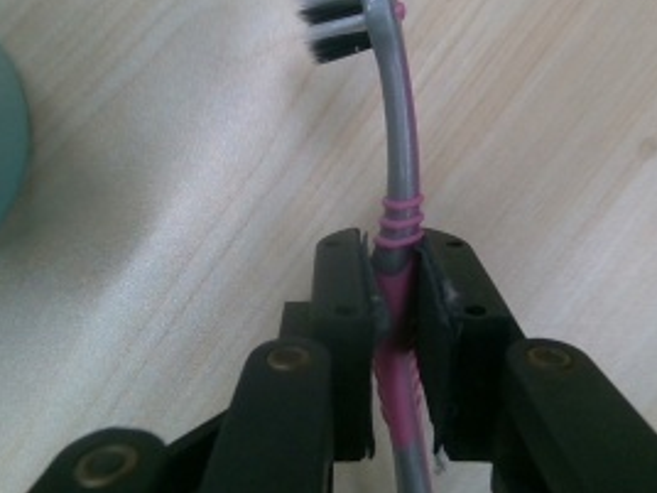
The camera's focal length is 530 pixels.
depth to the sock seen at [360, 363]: Not found.
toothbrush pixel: [400, 197]
